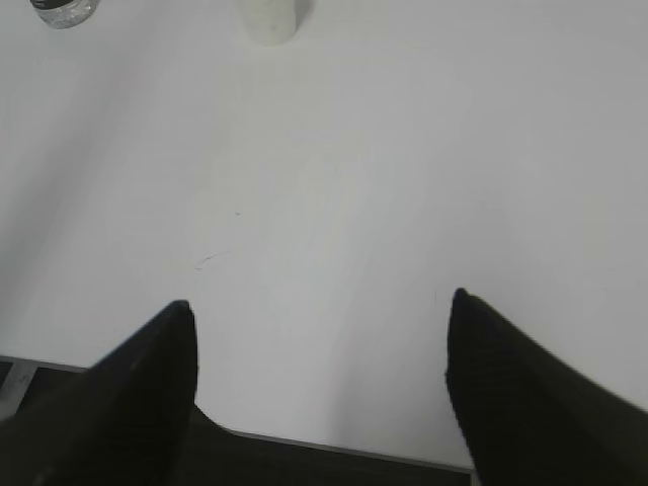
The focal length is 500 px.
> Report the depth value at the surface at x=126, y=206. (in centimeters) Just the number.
43.0
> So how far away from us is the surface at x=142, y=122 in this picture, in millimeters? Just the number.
487
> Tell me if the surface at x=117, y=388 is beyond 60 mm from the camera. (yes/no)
Yes.
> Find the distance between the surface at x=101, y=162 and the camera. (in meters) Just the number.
0.461
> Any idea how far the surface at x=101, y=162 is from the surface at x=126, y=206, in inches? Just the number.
2.4
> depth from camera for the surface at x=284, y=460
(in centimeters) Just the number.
31.2
